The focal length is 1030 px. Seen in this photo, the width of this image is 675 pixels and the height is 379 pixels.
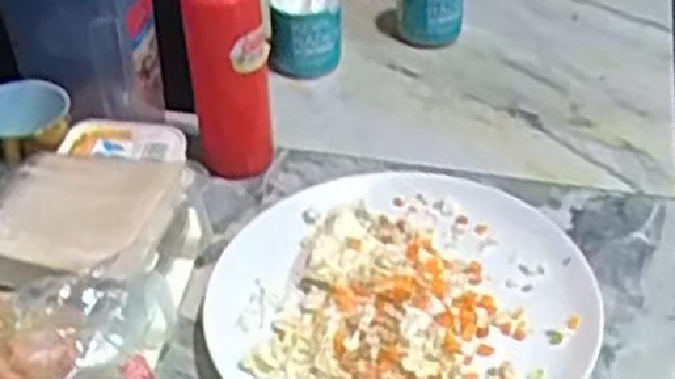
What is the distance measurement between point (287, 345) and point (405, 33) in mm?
421

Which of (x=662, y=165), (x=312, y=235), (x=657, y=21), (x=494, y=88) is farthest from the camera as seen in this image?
(x=657, y=21)

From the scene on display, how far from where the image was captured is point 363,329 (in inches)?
27.10

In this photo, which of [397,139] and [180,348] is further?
[397,139]

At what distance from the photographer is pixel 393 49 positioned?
1010 mm

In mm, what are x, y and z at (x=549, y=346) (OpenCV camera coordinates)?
(144, 107, 698)

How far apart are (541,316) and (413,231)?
4.81 inches

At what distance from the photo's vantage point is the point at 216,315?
70.5 centimetres

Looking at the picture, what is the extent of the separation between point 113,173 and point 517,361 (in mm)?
295

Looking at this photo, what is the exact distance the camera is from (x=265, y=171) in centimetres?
87.4

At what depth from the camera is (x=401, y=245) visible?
0.76 meters

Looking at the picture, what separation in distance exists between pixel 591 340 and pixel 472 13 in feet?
1.50

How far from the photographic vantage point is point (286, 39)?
95.4 cm

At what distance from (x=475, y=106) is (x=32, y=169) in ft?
1.39

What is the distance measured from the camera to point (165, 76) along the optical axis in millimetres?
868

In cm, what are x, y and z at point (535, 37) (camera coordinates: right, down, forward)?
(20.3, -15.6, 104.7)

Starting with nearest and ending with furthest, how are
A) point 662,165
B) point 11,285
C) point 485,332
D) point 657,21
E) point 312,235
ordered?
point 11,285 < point 485,332 < point 312,235 < point 662,165 < point 657,21

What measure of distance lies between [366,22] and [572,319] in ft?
1.49

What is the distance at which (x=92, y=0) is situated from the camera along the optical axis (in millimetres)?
773

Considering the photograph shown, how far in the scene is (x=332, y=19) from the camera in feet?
3.08

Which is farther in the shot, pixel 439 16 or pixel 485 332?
pixel 439 16

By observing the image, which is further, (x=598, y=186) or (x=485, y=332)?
(x=598, y=186)

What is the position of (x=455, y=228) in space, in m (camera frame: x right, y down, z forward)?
(0.091, 0.030, 0.790)
